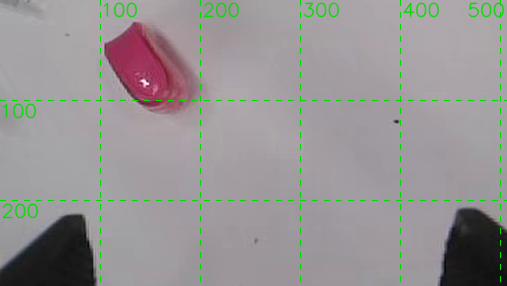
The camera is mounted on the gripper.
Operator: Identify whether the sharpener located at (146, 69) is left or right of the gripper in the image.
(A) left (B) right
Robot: A
